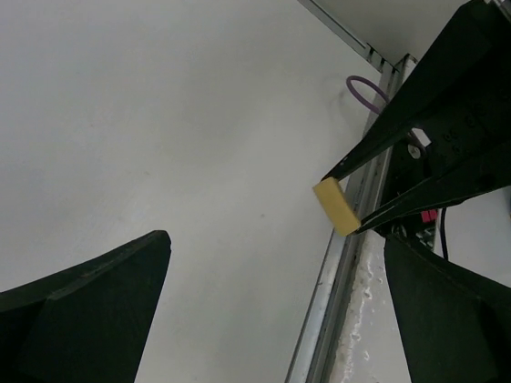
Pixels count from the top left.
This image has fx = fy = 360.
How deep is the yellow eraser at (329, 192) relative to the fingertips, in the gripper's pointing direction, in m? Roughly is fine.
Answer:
0.05
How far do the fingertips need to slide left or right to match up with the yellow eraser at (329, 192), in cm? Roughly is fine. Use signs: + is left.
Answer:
-3
